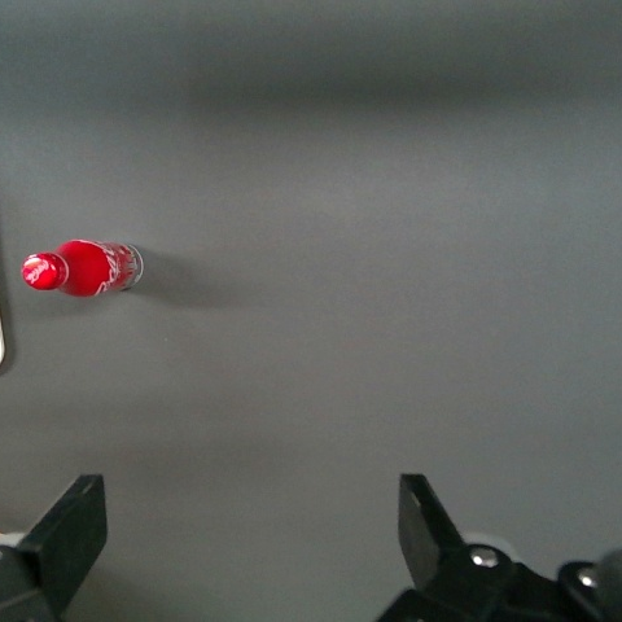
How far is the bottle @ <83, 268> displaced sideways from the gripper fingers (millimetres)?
left: 155 millimetres

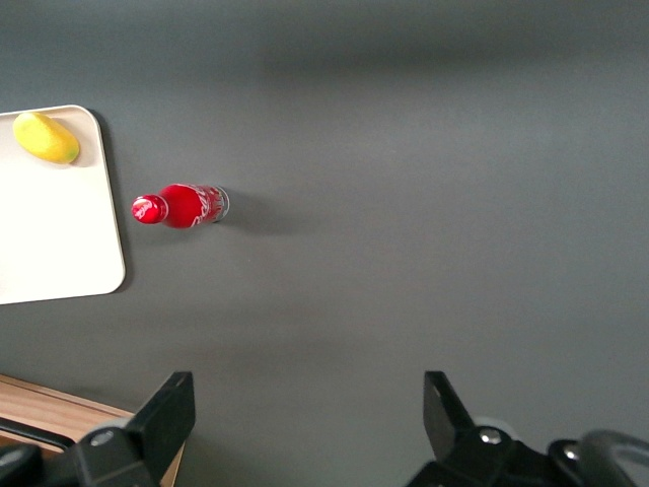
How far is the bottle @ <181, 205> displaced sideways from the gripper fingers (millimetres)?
left: 151 millimetres

